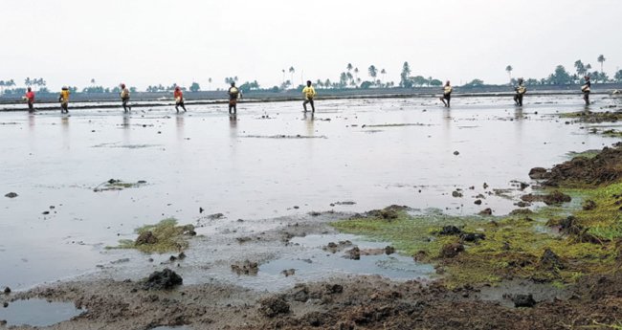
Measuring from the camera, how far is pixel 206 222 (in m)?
8.57

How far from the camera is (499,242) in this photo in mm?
7055

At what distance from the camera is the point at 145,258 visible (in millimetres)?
6906

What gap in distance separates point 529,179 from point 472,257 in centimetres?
541

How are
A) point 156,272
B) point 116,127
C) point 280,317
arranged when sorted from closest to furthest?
point 280,317
point 156,272
point 116,127

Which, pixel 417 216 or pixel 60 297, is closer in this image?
pixel 60 297

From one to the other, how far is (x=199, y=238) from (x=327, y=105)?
49.9 meters

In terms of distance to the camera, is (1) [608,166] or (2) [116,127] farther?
(2) [116,127]

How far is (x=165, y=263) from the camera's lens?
675 centimetres

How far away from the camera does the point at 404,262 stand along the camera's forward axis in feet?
21.8

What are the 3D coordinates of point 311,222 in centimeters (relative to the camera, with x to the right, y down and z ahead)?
(1, 78, 850)

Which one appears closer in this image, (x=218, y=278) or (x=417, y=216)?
(x=218, y=278)

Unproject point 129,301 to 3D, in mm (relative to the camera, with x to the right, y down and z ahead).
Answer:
(-1615, 1219, 5559)

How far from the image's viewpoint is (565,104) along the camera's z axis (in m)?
49.0

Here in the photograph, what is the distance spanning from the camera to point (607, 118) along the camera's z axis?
27906mm

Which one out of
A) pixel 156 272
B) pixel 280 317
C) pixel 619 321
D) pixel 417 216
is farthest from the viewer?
pixel 417 216

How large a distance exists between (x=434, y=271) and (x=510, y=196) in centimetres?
403

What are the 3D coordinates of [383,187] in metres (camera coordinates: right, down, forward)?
(1.28, 0.39, 11.02)

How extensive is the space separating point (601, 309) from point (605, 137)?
16.1m

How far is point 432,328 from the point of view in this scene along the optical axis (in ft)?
15.0

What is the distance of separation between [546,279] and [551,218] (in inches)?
100.0

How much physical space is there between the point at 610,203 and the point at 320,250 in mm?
4195

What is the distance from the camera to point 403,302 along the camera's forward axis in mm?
5328
